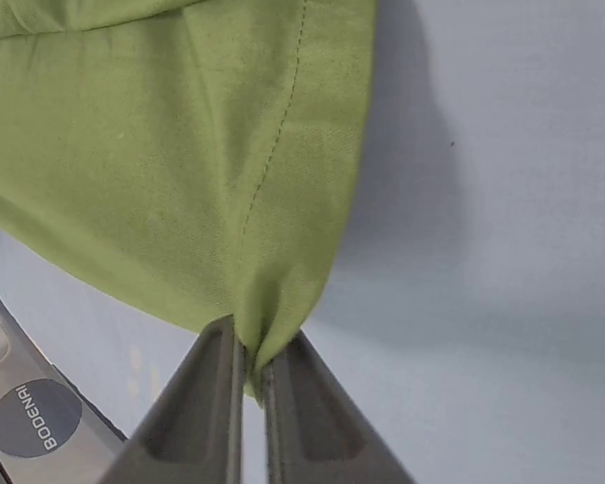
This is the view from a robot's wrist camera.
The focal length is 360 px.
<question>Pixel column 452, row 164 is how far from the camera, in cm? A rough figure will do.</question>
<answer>9 cm</answer>
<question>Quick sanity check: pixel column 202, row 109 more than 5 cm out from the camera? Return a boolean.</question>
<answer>true</answer>
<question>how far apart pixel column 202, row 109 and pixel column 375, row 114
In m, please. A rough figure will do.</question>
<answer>0.06 m</answer>
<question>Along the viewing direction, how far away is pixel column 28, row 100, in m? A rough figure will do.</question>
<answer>0.16 m</answer>
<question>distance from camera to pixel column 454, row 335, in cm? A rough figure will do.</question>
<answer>10 cm</answer>
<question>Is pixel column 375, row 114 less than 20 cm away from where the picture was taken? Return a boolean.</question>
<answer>true</answer>
